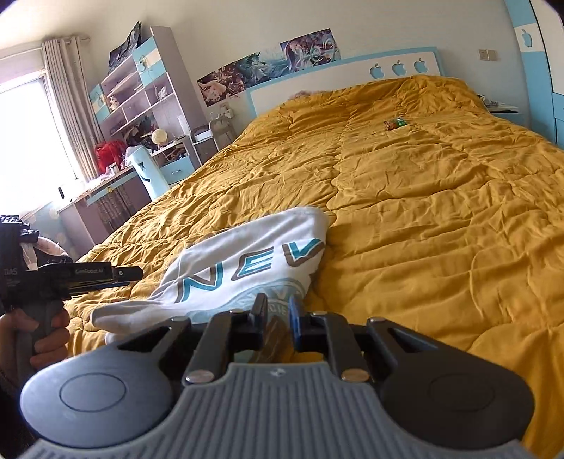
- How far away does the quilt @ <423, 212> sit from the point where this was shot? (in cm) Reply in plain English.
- The range from the camera to the quilt @ <423, 212> is 35.2 cm.
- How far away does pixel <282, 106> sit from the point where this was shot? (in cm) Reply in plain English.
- The range from the camera to pixel <282, 106> is 160.0 cm.
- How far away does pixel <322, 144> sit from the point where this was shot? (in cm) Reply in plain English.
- The range from the camera to pixel <322, 144> is 105.7 cm.
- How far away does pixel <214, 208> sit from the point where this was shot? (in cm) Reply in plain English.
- The range from the camera to pixel <214, 208> is 69.4 cm.
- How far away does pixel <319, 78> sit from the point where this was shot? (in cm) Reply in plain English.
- The range from the camera to pixel <319, 78> is 166.6 cm.
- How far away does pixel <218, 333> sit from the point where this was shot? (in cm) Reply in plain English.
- The range from the camera to pixel <218, 333> is 7.9 cm.
